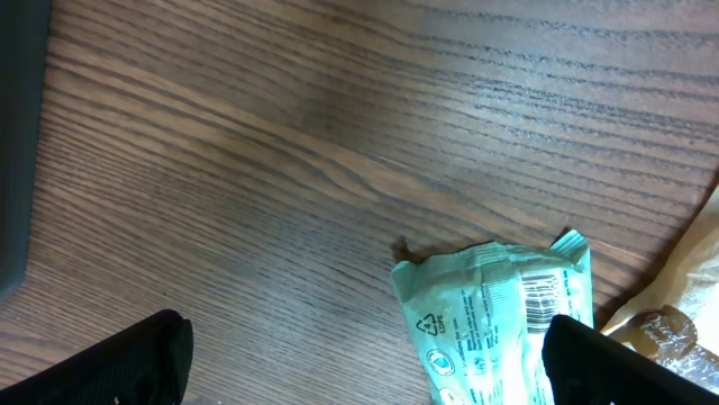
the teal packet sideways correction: right: 5 centimeters
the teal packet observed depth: 15 centimeters
